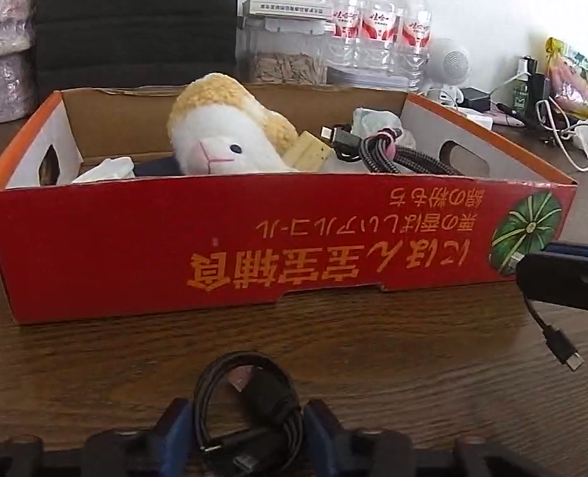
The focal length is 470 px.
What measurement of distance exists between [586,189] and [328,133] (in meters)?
0.417

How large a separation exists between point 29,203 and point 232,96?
0.147m

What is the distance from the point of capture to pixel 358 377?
19.7 cm

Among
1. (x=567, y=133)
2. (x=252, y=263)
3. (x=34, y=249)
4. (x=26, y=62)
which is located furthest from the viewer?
(x=567, y=133)

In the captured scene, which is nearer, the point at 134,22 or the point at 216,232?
the point at 216,232

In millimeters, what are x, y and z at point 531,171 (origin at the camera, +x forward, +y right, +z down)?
(300, 167, -50)

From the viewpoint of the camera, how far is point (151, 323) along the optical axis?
0.694 feet

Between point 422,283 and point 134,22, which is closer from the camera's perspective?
point 422,283

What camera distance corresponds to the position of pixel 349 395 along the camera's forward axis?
0.187m

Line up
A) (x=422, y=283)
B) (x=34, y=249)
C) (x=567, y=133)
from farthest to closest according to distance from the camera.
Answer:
(x=567, y=133)
(x=422, y=283)
(x=34, y=249)

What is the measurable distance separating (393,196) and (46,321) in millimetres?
175

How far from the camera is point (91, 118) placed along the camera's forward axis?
14.40 inches

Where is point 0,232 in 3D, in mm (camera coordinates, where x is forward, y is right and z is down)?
(169, -121, -5)

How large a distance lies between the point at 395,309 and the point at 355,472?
6.26 inches

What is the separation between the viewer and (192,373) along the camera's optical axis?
0.617 feet

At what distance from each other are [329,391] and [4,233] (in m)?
0.152

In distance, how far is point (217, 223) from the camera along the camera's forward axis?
19.9 centimetres

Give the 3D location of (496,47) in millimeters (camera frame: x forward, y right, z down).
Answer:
(780, 383, -366)

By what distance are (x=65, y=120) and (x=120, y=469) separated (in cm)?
34.1

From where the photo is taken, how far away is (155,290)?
0.684 ft

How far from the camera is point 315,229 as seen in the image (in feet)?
0.709

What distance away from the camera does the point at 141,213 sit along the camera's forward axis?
0.610 feet

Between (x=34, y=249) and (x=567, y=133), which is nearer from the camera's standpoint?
(x=34, y=249)
